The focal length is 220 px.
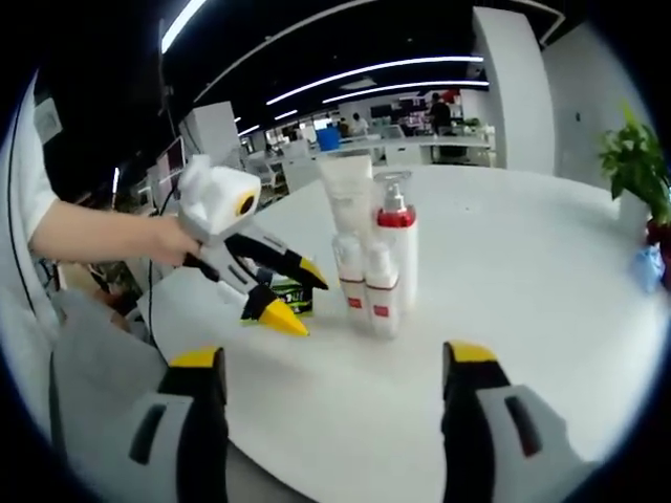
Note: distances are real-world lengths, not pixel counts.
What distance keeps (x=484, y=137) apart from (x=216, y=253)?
17.234ft

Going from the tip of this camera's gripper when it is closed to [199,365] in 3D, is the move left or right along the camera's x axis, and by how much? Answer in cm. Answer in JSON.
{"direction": "left", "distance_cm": 7.2}

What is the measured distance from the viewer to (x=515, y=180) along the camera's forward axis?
0.600 metres

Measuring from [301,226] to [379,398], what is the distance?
470 millimetres

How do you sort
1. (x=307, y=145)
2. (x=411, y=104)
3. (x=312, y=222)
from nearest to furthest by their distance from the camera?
(x=312, y=222), (x=307, y=145), (x=411, y=104)

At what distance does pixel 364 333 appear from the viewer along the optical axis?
0.245m

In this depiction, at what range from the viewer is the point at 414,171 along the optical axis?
0.890m

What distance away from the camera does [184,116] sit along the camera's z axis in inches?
131.84

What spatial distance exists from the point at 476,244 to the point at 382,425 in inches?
13.19

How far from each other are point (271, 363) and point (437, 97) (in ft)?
15.660

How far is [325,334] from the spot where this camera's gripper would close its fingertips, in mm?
140

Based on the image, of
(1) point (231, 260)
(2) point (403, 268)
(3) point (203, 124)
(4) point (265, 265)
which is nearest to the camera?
(1) point (231, 260)

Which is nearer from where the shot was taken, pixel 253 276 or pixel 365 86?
pixel 253 276

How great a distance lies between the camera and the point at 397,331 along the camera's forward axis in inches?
9.08

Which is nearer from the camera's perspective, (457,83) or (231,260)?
(231,260)

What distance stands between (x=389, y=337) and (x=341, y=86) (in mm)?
5716

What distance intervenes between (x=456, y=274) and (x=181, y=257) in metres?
0.361

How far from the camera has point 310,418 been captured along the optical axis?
0.535ft

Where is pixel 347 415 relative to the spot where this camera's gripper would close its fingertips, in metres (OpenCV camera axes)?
(0.002, 0.098, 0.033)

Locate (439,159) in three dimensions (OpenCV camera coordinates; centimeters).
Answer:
(154.8, -131.1, 273.6)

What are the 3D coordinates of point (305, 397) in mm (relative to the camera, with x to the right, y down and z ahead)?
(-28, 150, 185)

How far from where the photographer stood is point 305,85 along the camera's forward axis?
13.027 feet

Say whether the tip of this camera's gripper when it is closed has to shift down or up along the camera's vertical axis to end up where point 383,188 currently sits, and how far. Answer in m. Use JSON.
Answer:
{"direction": "up", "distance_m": 0.116}

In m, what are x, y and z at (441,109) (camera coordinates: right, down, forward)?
(1.960, -2.537, 3.012)

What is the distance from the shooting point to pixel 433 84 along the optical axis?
374.1 centimetres

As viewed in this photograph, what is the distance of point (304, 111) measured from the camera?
4585 mm

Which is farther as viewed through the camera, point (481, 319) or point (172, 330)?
point (172, 330)
